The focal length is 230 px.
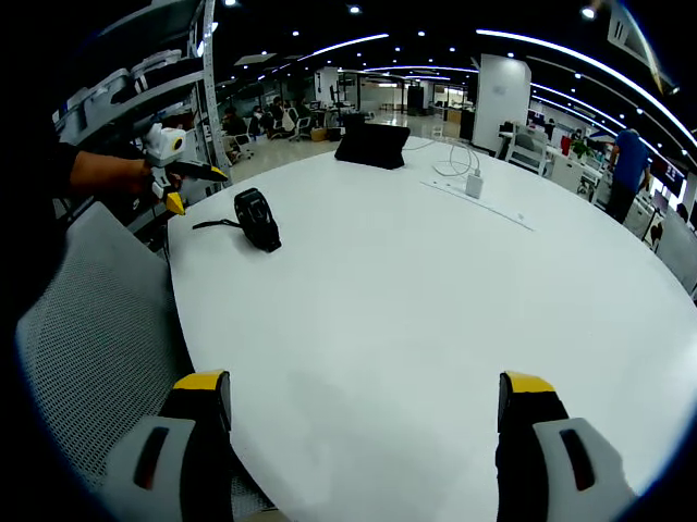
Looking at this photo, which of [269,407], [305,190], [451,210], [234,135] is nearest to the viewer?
[269,407]

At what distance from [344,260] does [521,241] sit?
319mm

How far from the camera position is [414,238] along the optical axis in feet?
1.16

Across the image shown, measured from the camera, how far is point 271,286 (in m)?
0.29

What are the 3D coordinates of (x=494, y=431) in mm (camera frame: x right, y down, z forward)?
(123, 146, 140)

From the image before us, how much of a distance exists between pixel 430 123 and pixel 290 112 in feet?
11.33

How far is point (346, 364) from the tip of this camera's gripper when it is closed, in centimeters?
8.8

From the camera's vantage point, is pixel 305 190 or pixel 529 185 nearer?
pixel 305 190

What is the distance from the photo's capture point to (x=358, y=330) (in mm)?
236

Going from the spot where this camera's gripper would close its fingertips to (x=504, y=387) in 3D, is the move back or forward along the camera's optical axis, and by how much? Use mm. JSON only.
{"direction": "back", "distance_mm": 44}

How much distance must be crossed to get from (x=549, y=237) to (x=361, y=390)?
1.522 ft

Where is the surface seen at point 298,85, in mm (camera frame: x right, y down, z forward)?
(-1496, -4672, 4442)

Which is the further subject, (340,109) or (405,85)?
(405,85)

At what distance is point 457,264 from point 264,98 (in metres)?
6.38

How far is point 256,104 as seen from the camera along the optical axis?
4353mm

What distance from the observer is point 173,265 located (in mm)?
333

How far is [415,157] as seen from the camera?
722mm

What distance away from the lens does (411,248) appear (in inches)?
13.22

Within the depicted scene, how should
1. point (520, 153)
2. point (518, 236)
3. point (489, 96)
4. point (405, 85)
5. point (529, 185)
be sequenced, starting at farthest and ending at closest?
point (405, 85) → point (489, 96) → point (520, 153) → point (529, 185) → point (518, 236)

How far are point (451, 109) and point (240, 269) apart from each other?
21.304 ft

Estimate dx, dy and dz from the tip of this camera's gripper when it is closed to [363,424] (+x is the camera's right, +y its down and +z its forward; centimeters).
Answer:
(0.1, 7.0, 3.7)

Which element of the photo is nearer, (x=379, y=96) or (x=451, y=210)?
(x=451, y=210)

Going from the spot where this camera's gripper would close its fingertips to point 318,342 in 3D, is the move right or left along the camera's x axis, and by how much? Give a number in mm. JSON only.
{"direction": "left", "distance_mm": 44}

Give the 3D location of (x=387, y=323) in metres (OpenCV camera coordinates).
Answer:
(0.032, 0.060, 0.241)

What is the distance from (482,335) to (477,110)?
6093 millimetres

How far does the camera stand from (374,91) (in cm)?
484.9

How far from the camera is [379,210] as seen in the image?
16.79 inches
